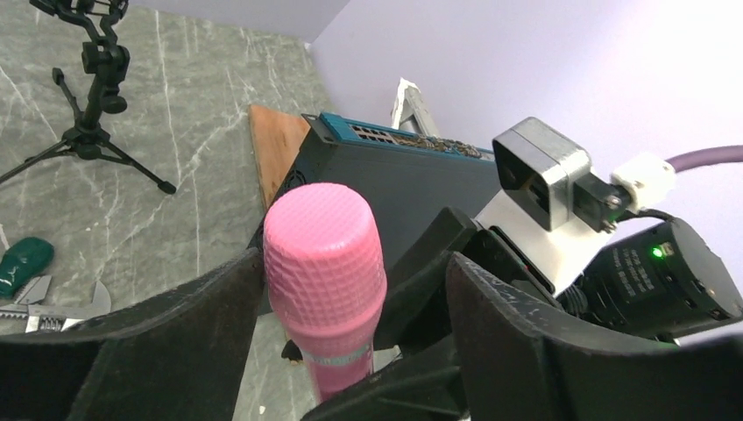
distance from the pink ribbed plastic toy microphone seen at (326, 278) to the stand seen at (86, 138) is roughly 16.8 in
